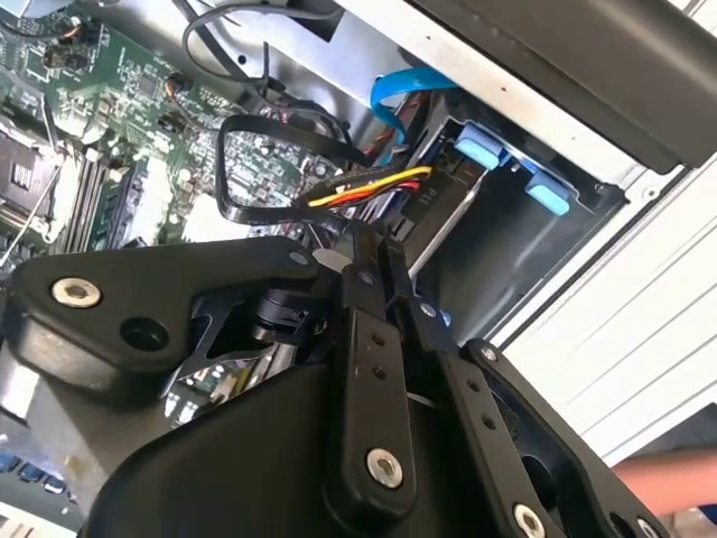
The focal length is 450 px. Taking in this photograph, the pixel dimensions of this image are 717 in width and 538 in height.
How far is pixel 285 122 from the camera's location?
305 millimetres

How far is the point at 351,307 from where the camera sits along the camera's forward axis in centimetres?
10.1

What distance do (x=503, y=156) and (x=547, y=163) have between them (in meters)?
0.016

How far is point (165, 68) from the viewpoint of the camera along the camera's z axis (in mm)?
302

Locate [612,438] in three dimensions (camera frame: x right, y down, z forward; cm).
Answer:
(25.0, 16.8, 43.0)

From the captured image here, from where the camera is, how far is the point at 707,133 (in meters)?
0.133

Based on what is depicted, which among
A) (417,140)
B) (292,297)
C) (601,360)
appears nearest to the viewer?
(292,297)

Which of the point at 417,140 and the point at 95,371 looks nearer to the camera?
the point at 95,371

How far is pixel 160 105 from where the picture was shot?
1.032 feet

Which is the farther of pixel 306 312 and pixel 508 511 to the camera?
pixel 306 312

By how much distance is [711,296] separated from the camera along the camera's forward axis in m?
0.340

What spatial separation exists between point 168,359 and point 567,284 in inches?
5.86

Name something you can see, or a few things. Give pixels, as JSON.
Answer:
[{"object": "wire", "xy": [372, 186]}]

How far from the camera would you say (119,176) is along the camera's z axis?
32.5 centimetres

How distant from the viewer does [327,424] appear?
0.250 ft

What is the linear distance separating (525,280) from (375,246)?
0.276 feet

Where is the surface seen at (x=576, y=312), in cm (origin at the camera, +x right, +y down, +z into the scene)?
(18.2, 3.7, 36.6)

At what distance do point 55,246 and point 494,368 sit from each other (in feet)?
1.353
